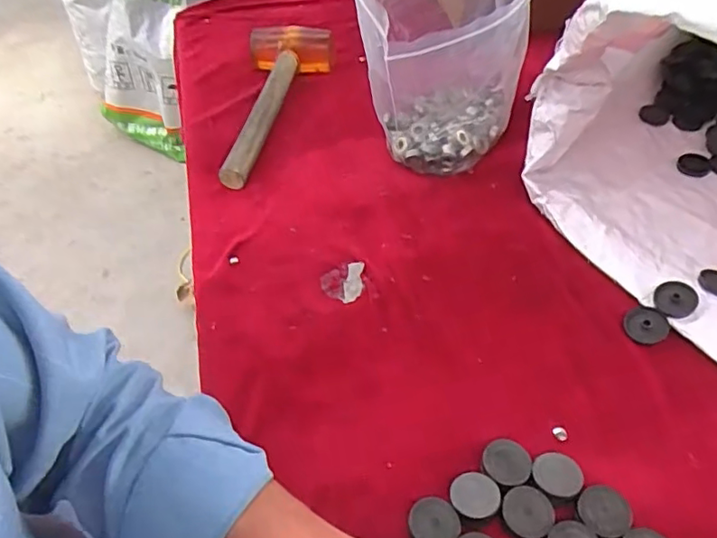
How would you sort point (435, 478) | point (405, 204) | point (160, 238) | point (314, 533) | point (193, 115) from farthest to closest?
point (160, 238) > point (193, 115) > point (405, 204) > point (435, 478) > point (314, 533)

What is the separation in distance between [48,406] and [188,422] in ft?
0.25

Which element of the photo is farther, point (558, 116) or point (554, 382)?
point (558, 116)

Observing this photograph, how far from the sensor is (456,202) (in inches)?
24.05

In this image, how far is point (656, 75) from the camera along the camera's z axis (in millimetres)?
714

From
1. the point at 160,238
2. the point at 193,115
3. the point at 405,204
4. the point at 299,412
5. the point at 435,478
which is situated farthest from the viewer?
the point at 160,238

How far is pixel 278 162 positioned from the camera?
0.68 meters

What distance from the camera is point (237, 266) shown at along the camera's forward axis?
1.827 feet

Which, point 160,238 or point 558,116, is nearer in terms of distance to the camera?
point 558,116

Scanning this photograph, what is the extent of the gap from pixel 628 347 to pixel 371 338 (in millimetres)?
211

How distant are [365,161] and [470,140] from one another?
0.12 metres

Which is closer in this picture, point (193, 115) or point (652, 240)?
point (652, 240)

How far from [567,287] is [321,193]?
272 millimetres

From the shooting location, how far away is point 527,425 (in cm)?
43.1

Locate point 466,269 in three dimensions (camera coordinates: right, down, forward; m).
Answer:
(0.100, 0.000, 0.536)

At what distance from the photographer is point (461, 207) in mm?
606

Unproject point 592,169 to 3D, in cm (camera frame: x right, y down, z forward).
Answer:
(25.5, -10.9, 62.9)

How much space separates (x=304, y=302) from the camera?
0.53 m

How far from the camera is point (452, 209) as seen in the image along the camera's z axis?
604 millimetres

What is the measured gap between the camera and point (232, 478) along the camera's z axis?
1.072 feet

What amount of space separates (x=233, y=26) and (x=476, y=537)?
0.84 m

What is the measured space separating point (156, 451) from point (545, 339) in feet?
1.00

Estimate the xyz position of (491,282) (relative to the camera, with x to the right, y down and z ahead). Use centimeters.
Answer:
(12.0, 1.3, 52.0)
